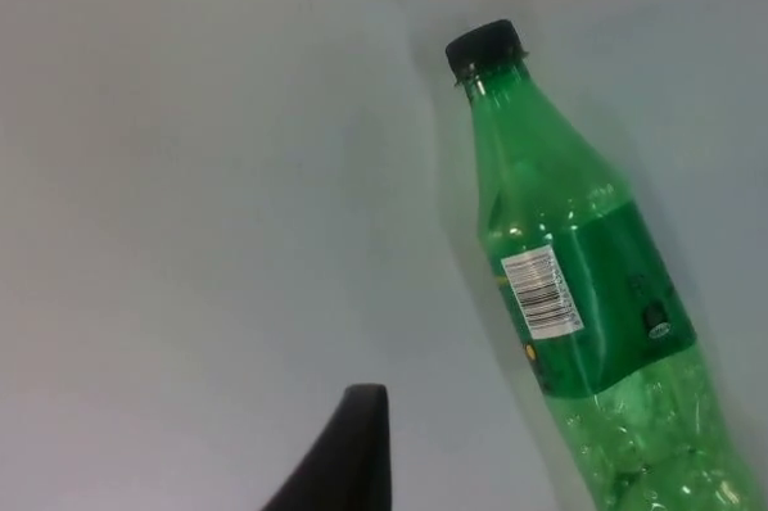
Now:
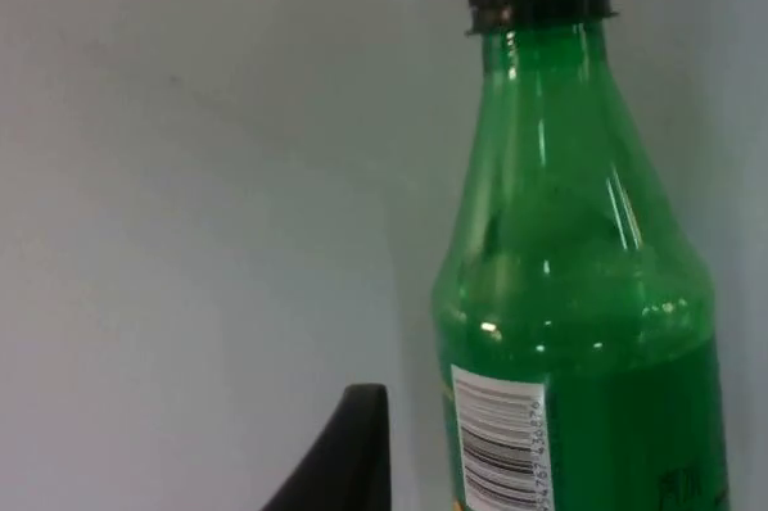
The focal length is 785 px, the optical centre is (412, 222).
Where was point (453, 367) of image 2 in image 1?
[502, 260]
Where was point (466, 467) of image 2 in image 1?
[526, 316]
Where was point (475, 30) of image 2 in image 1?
[458, 82]
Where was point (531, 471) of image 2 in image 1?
[559, 296]
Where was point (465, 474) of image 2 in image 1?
[526, 320]
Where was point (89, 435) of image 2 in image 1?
[291, 396]
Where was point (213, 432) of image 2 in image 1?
[366, 373]
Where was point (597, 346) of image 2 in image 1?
[571, 215]
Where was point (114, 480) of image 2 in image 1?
[313, 422]
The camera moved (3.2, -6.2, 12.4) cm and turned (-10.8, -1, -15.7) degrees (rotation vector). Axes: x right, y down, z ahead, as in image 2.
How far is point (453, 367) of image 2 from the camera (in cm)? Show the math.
In image 1: (502, 260)
Lens distortion: small
With the camera's turn undone = (502, 260) rotated by (10.8, 1, 15.7) degrees = (523, 138)
Parallax in y = 138 - 367 = -229 px
Pixels from centre = 138 - 222 = -84 px
Depth = (focal length * move down - pixels from centre * move ahead) / parallax = (785 * (-6.2) - (-84) * 12.4) / (-229) = (-4867 - (-1041.6)) / (-229) = -3825.4 / (-229) = 16.7 cm
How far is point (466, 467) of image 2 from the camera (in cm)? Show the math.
In image 1: (526, 316)
Lens distortion: small
With the camera's turn undone = (526, 316) rotated by (10.8, 1, 15.7) degrees = (529, 198)
Parallax in y = 198 - 467 = -269 px
Pixels from centre = 198 - 222 = -24 px
Depth = (focal length * move down - pixels from centre * move ahead) / parallax = (785 * (-6.2) - (-24) * 12.4) / (-269) = (-4867 - (-297.6)) / (-269) = -4569.4 / (-269) = 17.0 cm
